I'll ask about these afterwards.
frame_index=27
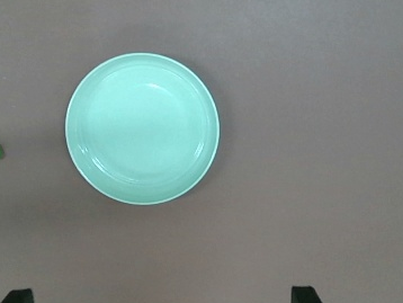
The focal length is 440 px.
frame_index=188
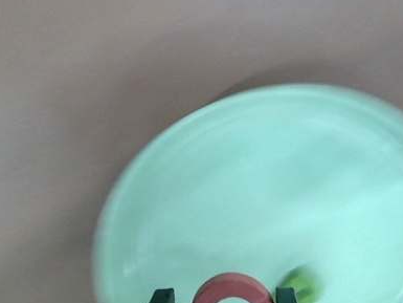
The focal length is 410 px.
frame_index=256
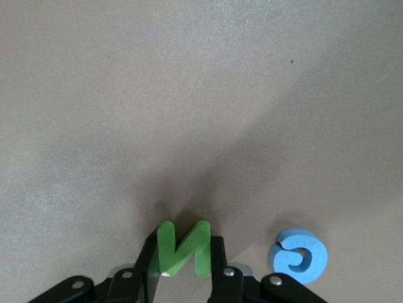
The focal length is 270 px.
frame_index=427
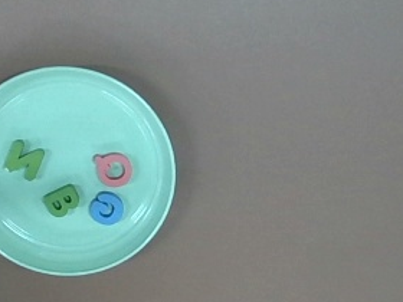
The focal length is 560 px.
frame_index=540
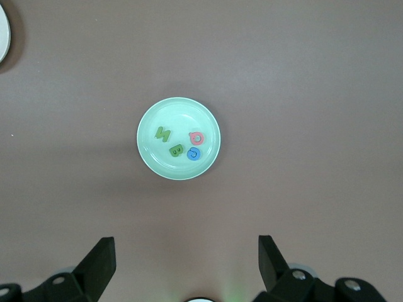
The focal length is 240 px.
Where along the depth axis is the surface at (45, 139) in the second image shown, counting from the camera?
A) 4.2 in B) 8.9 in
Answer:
B) 8.9 in
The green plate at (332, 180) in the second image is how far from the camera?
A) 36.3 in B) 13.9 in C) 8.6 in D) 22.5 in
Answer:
C) 8.6 in
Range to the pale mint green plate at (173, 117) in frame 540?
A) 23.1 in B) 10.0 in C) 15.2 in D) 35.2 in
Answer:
A) 23.1 in
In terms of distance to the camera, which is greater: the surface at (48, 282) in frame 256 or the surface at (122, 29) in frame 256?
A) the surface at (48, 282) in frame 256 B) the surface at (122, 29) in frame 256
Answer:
A) the surface at (48, 282) in frame 256
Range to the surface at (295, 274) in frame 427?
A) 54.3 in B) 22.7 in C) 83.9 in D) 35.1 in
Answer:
B) 22.7 in
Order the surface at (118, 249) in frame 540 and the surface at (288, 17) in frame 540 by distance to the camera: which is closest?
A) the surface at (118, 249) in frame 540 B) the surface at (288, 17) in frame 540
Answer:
B) the surface at (288, 17) in frame 540
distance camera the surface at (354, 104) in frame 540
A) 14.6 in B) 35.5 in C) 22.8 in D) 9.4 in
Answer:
C) 22.8 in
